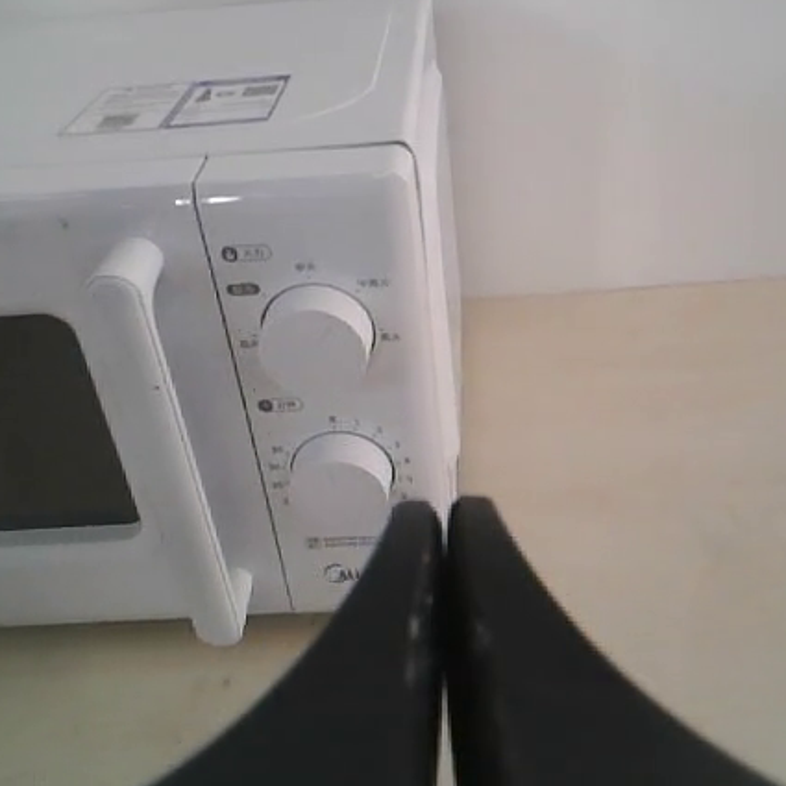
<question>Hey, how wide's the round white dial seen at (319, 331)?</question>
<answer>1.7 inches</answer>
<question>need distance the handle seen at (148, 424) to the round white dial seen at (319, 331)</question>
<answer>3.0 inches</answer>
